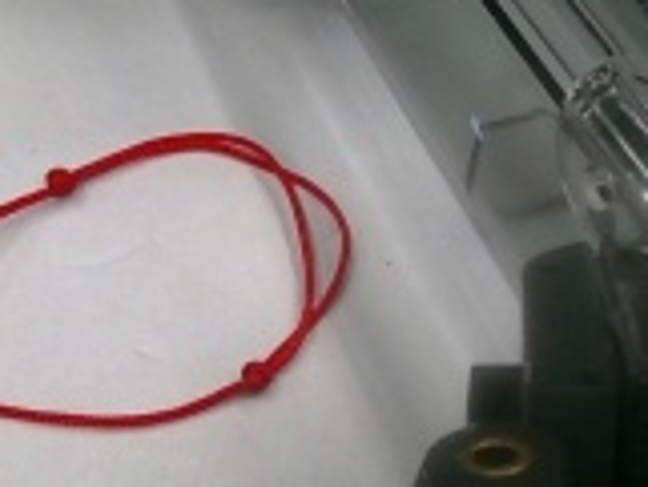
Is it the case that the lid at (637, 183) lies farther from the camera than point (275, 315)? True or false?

false

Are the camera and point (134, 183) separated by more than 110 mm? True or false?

true

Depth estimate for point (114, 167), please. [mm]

That's 156 mm.

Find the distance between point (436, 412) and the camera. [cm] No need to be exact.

The depth is 13 cm.

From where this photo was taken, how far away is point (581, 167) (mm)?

Approximately 93 mm.

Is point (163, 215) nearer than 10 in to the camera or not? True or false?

true

